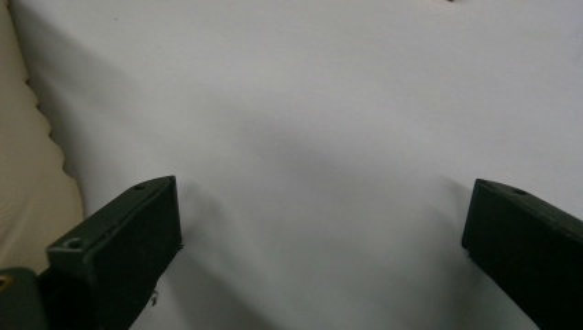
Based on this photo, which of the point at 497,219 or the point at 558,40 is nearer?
the point at 497,219

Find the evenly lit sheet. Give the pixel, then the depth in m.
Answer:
(310, 103), 0.129 m

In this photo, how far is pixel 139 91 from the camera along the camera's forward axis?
0.133m

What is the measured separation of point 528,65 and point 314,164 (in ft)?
0.350

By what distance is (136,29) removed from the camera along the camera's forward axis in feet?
0.476

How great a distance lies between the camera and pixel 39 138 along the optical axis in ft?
0.372

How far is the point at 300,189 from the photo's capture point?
118mm

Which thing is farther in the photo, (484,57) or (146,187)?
(484,57)

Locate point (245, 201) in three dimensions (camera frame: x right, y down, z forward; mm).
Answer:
(-18, 14, 117)

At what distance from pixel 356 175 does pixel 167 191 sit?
0.231ft

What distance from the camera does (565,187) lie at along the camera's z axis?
4.48 inches

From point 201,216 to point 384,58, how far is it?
0.105m

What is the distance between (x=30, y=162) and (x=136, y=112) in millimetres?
42

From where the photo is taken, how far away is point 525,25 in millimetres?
140

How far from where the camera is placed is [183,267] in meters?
0.111

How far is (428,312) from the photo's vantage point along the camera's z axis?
104 mm

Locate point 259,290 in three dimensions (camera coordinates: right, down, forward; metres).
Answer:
(-0.011, 0.046, 0.108)

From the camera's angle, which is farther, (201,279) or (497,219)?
(201,279)
